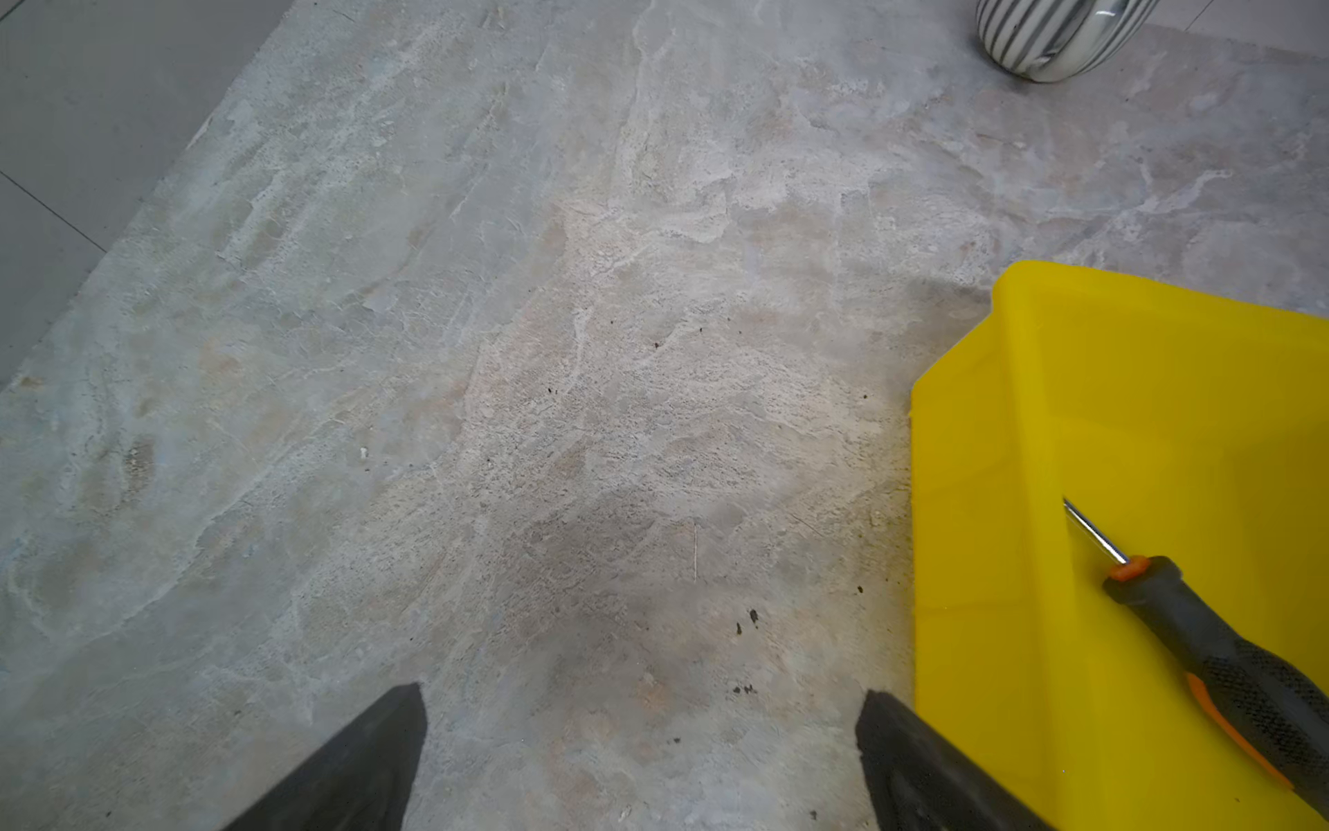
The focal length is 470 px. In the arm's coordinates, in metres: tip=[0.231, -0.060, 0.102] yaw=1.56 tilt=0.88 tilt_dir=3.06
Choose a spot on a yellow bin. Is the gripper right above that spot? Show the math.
Yellow bin: pixel (1128, 393)
Where the gripper would land: (635, 663)
Error right in the picture ≈ 0.212 m
Error up in the picture ≈ 0.098 m
Picture right, in the arm's axes = (cos(yaw), sin(yaw)) = (cos(1.56), sin(1.56)) = (0.011, 1.000)
Picture up, in the arm's axes = (-sin(yaw), cos(yaw)) = (-1.000, 0.011)
Move = error right × picture right + error up × picture up = 0.212 × (0.011, 1.000) + 0.098 × (-1.000, 0.011) = (-0.096, 0.213) m
New position = tip + move = (0.231, -0.060) + (-0.096, 0.213) = (0.135, 0.153) m
Length of the move = √((-0.096)² + 0.213²) = 0.234 m
Lined up (within 0.02 m)? 0.234 ≥ 0.02, so no
